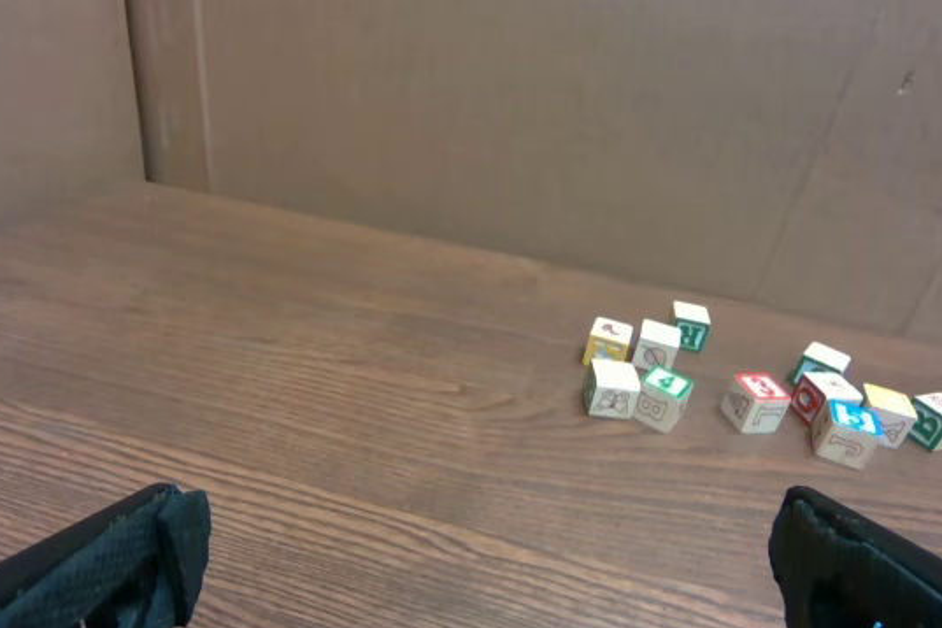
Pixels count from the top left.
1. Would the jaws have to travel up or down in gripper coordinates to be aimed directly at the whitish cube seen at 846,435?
down
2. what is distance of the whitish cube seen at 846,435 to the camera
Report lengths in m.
0.377 m
